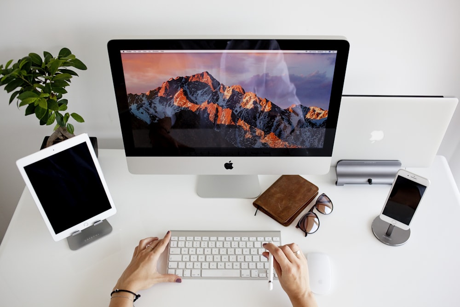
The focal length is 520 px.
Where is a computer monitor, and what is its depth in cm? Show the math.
Position in the image: (229, 106)
Opposite edges: (118, 108), (339, 104)
Span in pixels = sqrt((339 - 118)^2 + (108 - 104)^2) = 221 px
True span ≈ 54.3 cm
Distance from the camera = focal length * true span / span in pixels = 520 * 54.3 / 221 = 127.8 cm
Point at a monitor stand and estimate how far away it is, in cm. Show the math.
Position in the image: (228, 186)
Opposite edges: (197, 186), (260, 187)
Span in pixels = sqrt((260 - 197)^2 + (187 - 186)^2) = 63 px
True span ≈ 17.9 cm
Distance from the camera = focal length * true span / span in pixels = 520 * 17.9 / 63 = 147.7 cm
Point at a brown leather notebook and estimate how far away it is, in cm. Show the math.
Position in the image: (286, 198)
Opposite edges: (256, 212), (314, 184)
Span in pixels = sqrt((314 - 256)^2 + (212 - 184)^2) = 64 px
True span ≈ 17.6 cm
Distance from the camera = focal length * true span / span in pixels = 520 * 17.6 / 64 = 143.0 cm
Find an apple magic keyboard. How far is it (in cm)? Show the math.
Position in the image: (220, 254)
Opposite edges: (167, 256), (280, 243)
Span in pixels = sqrt((280 - 167)^2 + (256 - 243)^2) = 114 px
True span ≈ 28.7 cm
Distance from the camera = focal length * true span / span in pixels = 520 * 28.7 / 114 = 130.9 cm
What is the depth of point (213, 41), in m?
1.18
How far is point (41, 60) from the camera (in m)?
1.32
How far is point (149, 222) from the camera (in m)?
1.39
